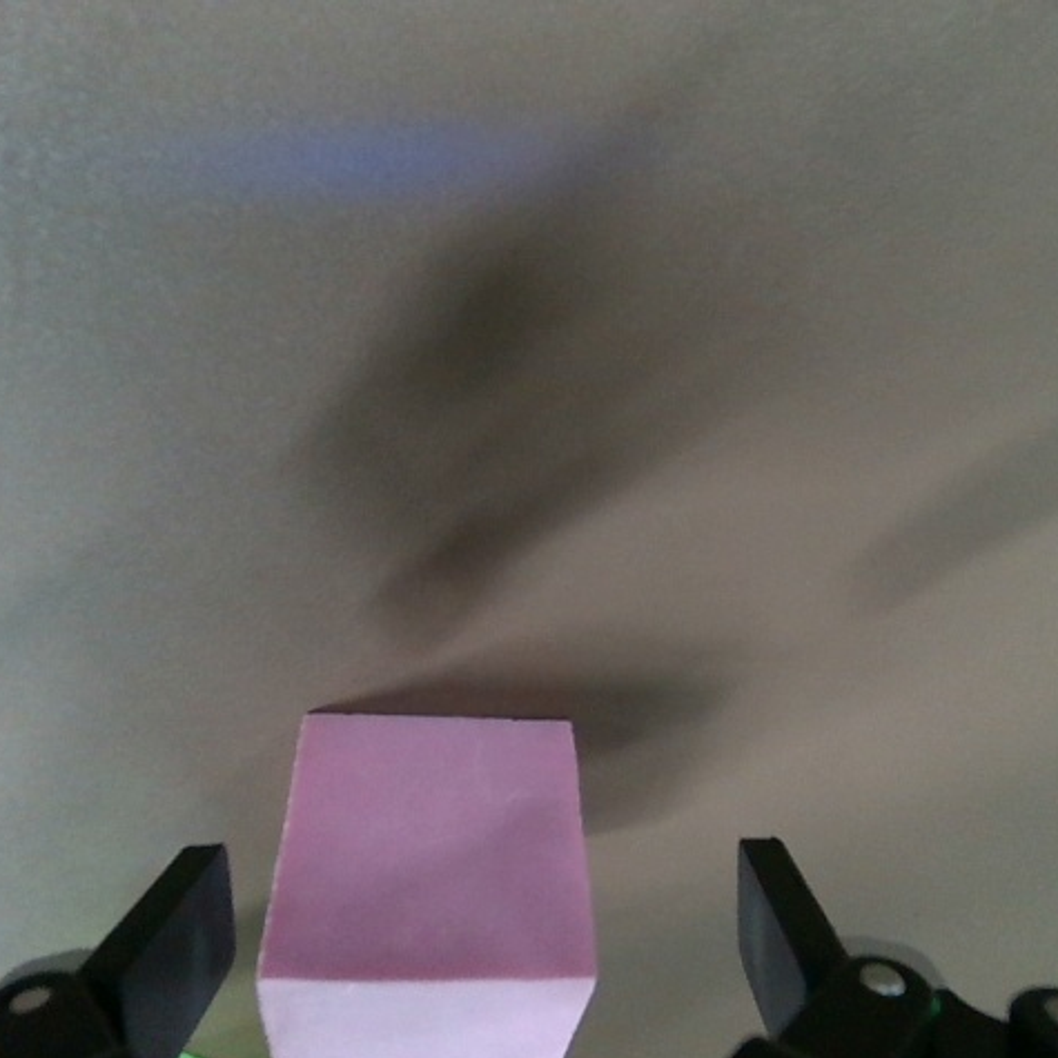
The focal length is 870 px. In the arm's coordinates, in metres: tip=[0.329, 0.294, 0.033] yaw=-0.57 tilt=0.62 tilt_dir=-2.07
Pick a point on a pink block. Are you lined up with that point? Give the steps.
Pink block: pixel (428, 945)
Going straight down, the gripper lands at: (485, 684)
Gap right in the image ≈ -0.012 m
Gap up in the image ≈ -0.011 m
Image right, in the arm's axes = (cos(yaw), sin(yaw)) = (cos(-0.57), sin(-0.57)) = (0.842, -0.540)
Image up, in the arm's axes = (-sin(yaw), cos(yaw)) = (0.540, 0.842)
Move = gap right * image right + gap up * image up = -0.012 * (0.842, -0.540) + (-0.011) * (0.540, 0.842) = (-0.016, -0.003) m
Target = tip + move = (0.329, 0.294) + (-0.016, -0.003) = (0.313, 0.291) m
Distance to move = sqrt((-0.016)^2 + (-0.003)^2) = 0.016 m
Lined up (within 0.02 m)? 0.016 < 0.02, so yes
